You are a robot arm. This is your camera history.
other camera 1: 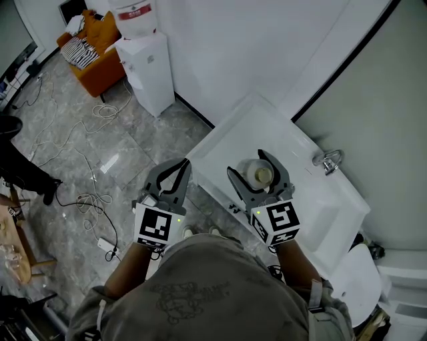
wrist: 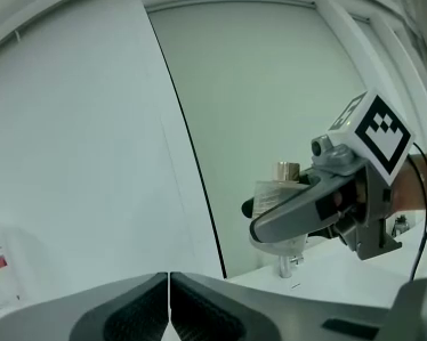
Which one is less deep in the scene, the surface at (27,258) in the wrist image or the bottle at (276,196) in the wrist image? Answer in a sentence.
Looking at the surface at (27,258) in the wrist image and the bottle at (276,196) in the wrist image, what sits nearer the lens is the bottle at (276,196) in the wrist image.
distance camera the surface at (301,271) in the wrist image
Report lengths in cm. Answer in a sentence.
The estimated depth of the surface at (301,271) in the wrist image from the camera is 68.5 centimeters.
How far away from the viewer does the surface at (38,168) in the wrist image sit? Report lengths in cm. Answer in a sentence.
The camera is separated from the surface at (38,168) in the wrist image by 59.0 centimeters.
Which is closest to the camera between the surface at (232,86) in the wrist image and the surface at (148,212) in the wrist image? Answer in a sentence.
Depth-wise, of the surface at (232,86) in the wrist image and the surface at (148,212) in the wrist image, the nearer is the surface at (148,212) in the wrist image.
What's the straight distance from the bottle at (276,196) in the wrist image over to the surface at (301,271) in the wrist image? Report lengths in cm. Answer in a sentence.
Going straight from the bottle at (276,196) in the wrist image to the surface at (301,271) in the wrist image covers 72.9 centimeters.
